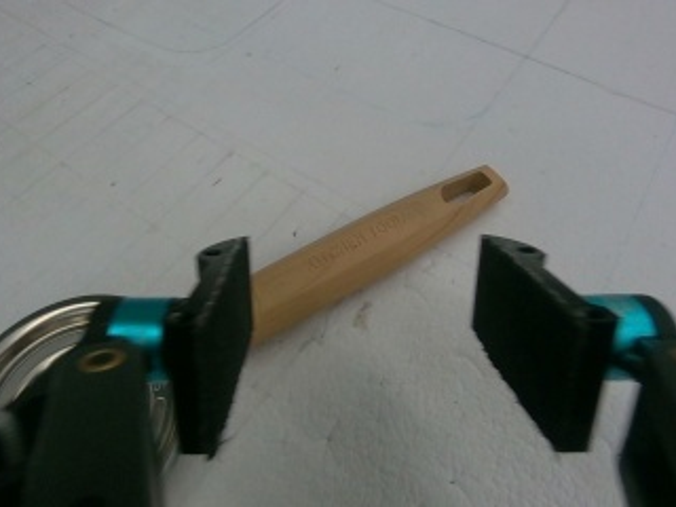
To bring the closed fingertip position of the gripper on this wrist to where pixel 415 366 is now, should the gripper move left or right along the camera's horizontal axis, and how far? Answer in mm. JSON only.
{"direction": "right", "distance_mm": 21}

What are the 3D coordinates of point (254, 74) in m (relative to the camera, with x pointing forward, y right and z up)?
(0.222, -0.041, 0.087)

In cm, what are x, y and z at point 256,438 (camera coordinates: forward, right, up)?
(13.6, -2.4, -5.5)

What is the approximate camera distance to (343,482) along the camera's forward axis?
13.0 centimetres

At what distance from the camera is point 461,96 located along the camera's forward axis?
214 mm

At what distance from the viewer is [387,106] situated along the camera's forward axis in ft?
0.69

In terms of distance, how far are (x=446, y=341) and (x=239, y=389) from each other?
68 millimetres

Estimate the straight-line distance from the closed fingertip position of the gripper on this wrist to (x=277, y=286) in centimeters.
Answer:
4.0

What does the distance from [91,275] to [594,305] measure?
0.16m

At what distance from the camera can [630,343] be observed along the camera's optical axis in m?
0.07

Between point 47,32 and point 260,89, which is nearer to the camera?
point 260,89

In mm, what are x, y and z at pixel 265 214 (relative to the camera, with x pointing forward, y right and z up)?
(179, -29, 15)

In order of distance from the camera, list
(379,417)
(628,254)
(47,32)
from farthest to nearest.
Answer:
(47,32) > (628,254) > (379,417)

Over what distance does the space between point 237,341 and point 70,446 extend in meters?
0.04

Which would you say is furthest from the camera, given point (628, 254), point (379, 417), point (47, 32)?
point (47, 32)

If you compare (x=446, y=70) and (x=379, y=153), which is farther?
(x=446, y=70)

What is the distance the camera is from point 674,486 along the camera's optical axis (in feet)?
0.19

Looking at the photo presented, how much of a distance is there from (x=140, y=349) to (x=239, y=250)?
33 millimetres

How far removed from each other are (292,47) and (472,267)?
14.7cm

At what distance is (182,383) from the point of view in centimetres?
7.0

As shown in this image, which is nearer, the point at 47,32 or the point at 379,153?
the point at 379,153

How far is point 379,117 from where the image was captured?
20.7 cm

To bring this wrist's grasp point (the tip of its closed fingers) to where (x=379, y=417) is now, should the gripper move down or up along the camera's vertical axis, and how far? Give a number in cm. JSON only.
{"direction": "down", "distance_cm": 4.3}

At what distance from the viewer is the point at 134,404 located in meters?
0.06

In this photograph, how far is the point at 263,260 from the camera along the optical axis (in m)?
0.17

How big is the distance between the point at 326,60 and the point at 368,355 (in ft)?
0.50

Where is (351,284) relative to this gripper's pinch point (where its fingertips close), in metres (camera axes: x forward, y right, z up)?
(0.040, 0.001, -0.004)
